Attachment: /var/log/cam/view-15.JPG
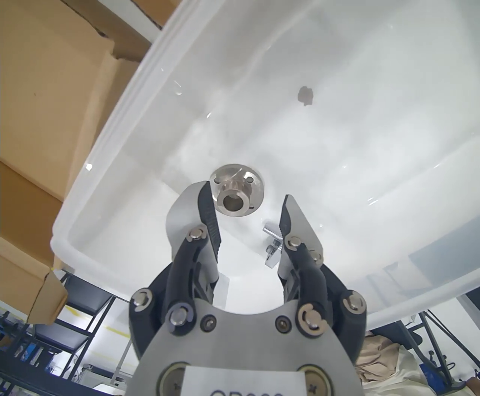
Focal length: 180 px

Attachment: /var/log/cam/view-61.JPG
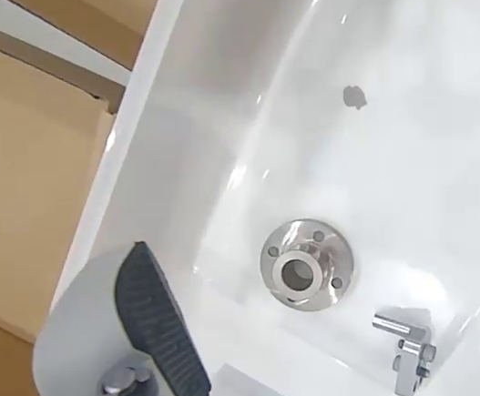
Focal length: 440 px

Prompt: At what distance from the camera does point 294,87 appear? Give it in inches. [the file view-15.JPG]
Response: 5.0 in

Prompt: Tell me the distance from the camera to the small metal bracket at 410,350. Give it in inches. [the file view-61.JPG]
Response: 8.9 in

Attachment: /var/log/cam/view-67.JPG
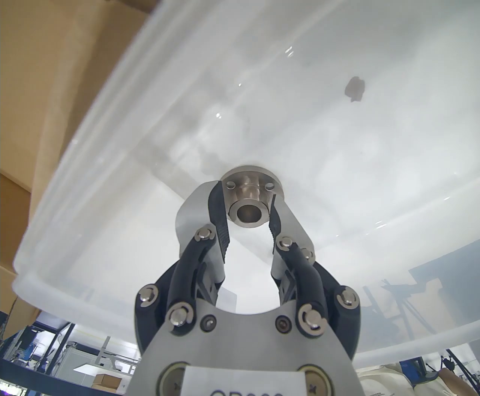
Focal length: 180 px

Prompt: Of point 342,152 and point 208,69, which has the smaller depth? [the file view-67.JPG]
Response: point 208,69

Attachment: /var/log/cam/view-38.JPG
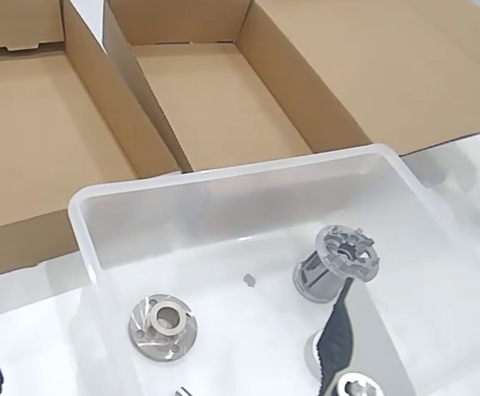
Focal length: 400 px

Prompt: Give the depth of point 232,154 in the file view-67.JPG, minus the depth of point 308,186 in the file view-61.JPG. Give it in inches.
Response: -4.9 in

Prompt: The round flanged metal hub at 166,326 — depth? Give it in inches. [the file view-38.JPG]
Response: 12.3 in

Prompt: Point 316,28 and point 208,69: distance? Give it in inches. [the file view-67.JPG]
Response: 2.3 in

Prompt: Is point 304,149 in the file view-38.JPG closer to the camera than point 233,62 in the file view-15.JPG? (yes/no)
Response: no

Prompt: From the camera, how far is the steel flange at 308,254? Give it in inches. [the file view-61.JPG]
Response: 9.7 in

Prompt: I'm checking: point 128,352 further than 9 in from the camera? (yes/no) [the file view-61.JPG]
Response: no

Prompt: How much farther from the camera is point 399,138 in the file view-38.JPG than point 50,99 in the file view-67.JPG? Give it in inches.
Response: 14.6 in

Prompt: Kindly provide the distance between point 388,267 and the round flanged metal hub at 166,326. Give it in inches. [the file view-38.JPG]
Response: 8.9 in

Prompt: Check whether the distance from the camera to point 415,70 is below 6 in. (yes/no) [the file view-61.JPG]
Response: no

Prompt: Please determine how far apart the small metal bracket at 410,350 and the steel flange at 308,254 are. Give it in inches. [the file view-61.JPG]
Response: 3.1 in

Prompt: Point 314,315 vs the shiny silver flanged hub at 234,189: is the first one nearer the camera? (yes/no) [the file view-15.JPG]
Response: yes

